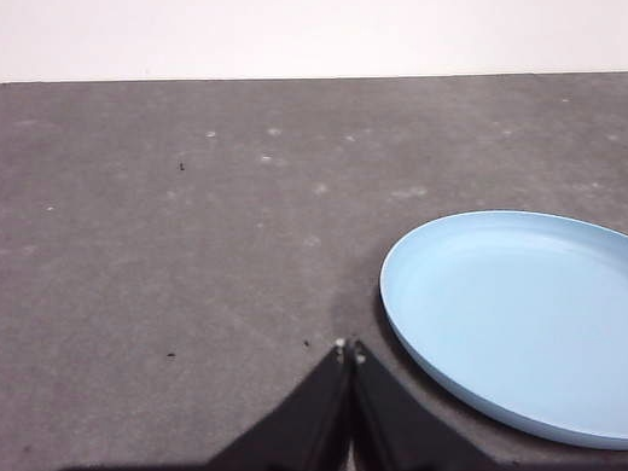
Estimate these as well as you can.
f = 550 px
Prompt: What's the distance to the spot at (280,60) from the camera position?
Response: Roughly 75.7 cm.

Prompt: Verify: the spot at (83,139) has smaller depth from the camera than the spot at (29,396).
Response: No.

Prompt: Depth-wise, which is further back, the spot at (341,116) or the plate at (564,321)?
Response: The spot at (341,116).

Prompt: Could you tell me how far apart the spot at (341,116) and the plate at (564,321) really are?
Response: Roughly 39.3 cm.

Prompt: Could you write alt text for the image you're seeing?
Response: A light blue plate on a speckled dark surface, with a black robot gripper in the foreground.

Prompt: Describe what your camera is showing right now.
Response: An empty light blue plate sits on the right side of a worn grey-brown surface, with the dark tips of my gripper visible at the bottom and a pale strip along the top.

